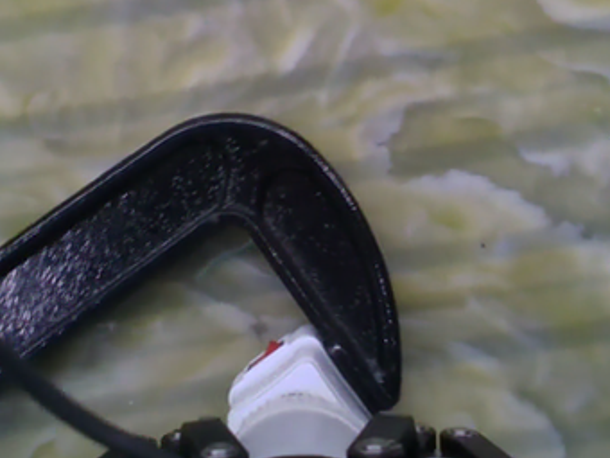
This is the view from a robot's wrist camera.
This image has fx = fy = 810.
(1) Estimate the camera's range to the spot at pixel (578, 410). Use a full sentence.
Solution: The spot at pixel (578, 410) appears at a camera distance of 0.326 m.
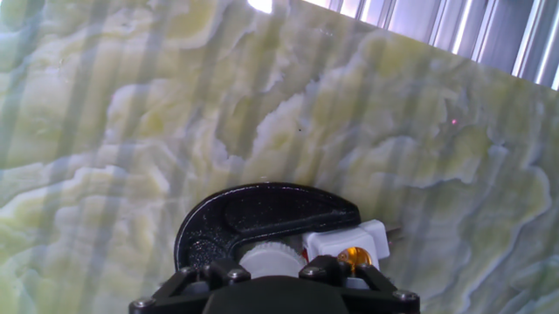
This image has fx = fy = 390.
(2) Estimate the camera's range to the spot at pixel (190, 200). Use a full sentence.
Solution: The spot at pixel (190, 200) appears at a camera distance of 0.291 m.
